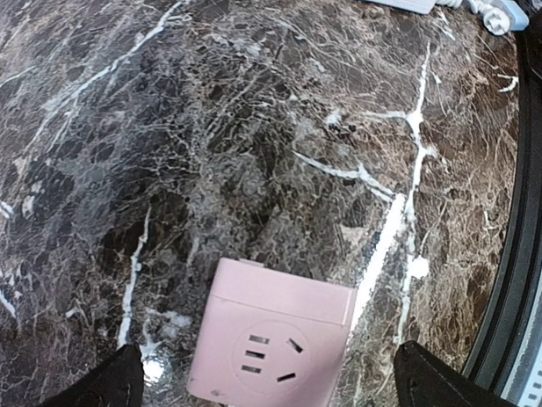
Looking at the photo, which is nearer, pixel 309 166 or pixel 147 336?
pixel 147 336

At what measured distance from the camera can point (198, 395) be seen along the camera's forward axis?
0.099 m

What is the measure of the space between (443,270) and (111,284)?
0.216 meters

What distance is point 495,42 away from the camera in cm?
24.7

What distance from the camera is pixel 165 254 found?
0.168 m

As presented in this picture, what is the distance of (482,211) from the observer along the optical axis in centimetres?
19.3

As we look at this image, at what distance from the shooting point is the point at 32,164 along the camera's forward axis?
17.2 centimetres

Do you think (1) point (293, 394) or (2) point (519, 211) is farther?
(2) point (519, 211)

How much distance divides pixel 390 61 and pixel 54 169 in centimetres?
27.1

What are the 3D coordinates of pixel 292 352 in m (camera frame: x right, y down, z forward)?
(0.009, 0.057, 0.106)

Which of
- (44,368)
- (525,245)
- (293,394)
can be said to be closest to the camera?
(293,394)

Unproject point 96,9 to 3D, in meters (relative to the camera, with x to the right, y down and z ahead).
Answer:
(-0.165, -0.185, 0.211)

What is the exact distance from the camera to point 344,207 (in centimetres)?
18.4

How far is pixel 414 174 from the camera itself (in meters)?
0.194

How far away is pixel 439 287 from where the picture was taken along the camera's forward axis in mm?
177

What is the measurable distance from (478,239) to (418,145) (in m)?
0.084

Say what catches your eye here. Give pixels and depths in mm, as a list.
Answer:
- pink cube (273, 340): 107 mm

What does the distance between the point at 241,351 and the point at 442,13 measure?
358 mm
